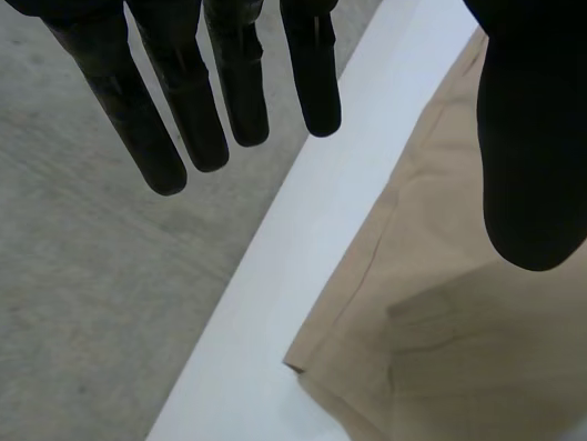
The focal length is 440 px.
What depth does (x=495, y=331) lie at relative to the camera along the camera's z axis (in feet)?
0.728

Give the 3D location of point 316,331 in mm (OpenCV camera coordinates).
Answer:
(19, 92, 356)

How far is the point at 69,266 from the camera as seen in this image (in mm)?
538

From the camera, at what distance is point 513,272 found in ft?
0.762

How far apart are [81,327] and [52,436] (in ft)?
0.413

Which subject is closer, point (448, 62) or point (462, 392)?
point (462, 392)

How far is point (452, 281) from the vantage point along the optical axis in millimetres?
266

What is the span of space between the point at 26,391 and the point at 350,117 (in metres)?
0.524

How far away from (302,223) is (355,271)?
17.2cm

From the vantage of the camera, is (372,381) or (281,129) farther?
(281,129)

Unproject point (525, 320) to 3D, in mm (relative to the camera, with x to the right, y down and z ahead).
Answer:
(117, 50, 212)

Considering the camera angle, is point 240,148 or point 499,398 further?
point 240,148

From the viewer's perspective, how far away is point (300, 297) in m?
0.420

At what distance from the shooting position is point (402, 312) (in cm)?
28.6

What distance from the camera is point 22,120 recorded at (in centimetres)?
53.8

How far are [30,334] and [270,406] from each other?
32.5 centimetres

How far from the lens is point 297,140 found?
2.387 ft
